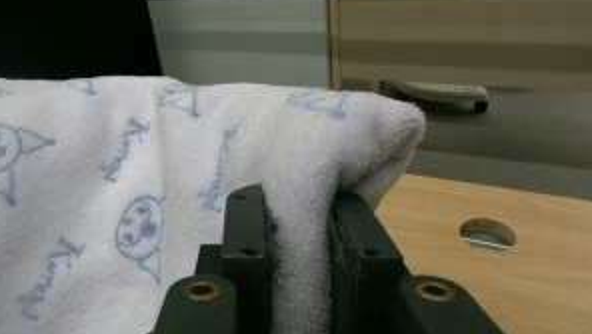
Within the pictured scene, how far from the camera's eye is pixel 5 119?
0.408 ft

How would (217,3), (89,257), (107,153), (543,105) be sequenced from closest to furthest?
(89,257) < (107,153) < (217,3) < (543,105)

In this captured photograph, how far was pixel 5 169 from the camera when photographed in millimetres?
113

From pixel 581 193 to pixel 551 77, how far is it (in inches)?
14.88

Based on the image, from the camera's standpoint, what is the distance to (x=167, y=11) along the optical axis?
1.556 meters

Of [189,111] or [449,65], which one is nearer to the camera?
[189,111]

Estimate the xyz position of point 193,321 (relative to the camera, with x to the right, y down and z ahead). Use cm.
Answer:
(-1.4, 2.1, 5.8)

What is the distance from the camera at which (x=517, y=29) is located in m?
1.257

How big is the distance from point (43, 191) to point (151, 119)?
0.039 meters

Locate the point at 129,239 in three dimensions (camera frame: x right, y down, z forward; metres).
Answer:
(-0.045, 0.019, 0.111)

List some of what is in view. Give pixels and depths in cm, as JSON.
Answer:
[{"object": "towel", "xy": [81, 203], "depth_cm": 12.0}]

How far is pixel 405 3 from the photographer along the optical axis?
1322 mm

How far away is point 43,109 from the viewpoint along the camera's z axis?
0.132 meters

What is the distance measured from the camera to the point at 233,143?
0.111m

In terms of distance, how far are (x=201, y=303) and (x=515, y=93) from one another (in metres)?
2.177

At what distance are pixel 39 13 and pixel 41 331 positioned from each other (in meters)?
1.345

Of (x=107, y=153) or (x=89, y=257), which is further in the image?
(x=107, y=153)

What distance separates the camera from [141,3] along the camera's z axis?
1.459 m
